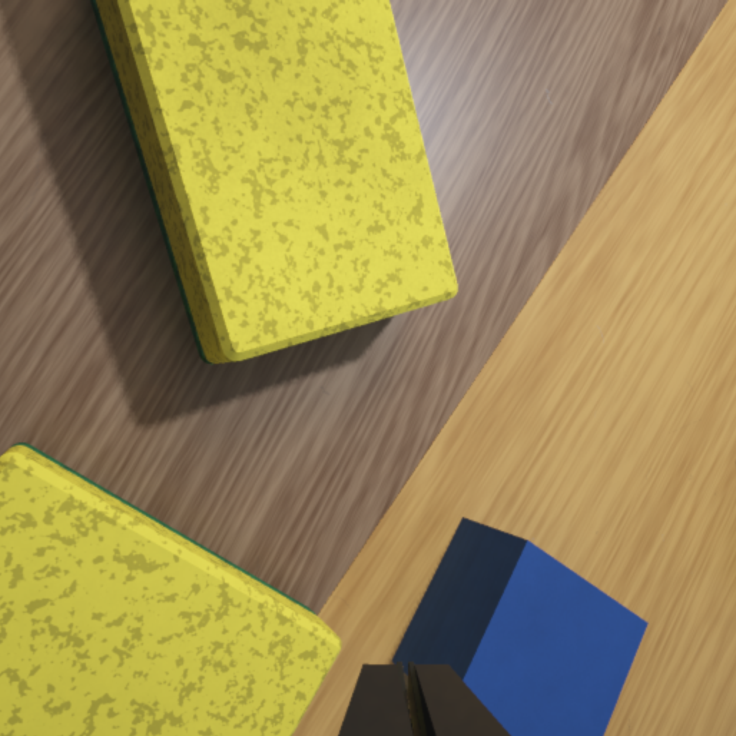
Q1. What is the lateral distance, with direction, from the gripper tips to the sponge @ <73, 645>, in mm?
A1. Left by 69 mm

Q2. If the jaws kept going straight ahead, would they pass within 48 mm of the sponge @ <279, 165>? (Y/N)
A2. N

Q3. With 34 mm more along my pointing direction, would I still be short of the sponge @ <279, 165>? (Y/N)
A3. Y

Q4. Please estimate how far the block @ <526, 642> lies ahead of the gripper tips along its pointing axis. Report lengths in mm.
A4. 70 mm

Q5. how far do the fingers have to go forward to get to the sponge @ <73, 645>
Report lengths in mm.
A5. 28 mm

